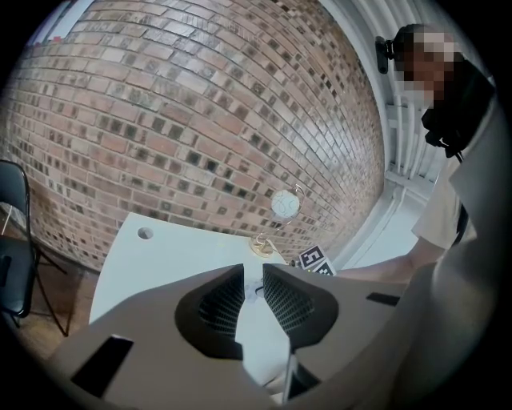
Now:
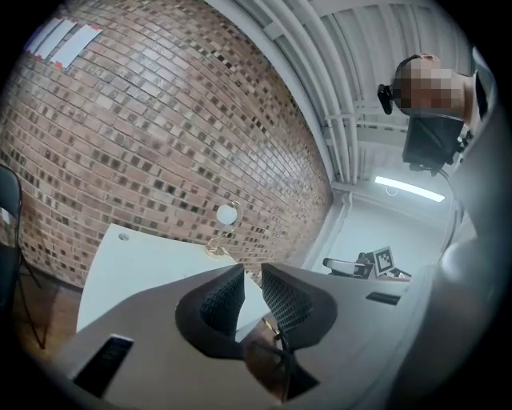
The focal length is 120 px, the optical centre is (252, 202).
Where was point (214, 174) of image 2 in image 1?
[271, 145]
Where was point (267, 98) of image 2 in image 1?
[335, 54]
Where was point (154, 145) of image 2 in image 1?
[185, 100]
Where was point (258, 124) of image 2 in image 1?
[328, 85]
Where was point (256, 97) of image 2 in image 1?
[323, 50]
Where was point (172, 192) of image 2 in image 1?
[213, 169]
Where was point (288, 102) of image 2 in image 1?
[356, 66]
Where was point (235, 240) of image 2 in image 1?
[283, 231]
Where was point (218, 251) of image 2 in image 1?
[266, 248]
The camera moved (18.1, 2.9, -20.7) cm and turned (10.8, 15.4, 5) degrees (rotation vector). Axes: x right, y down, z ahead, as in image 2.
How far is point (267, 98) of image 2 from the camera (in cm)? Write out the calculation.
In image 1: (335, 54)
Lens distortion: too large to triangulate
Depth ≈ 84.5 cm
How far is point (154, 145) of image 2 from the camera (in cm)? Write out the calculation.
In image 1: (185, 100)
Lens distortion: too large to triangulate
Depth ≈ 50.1 cm
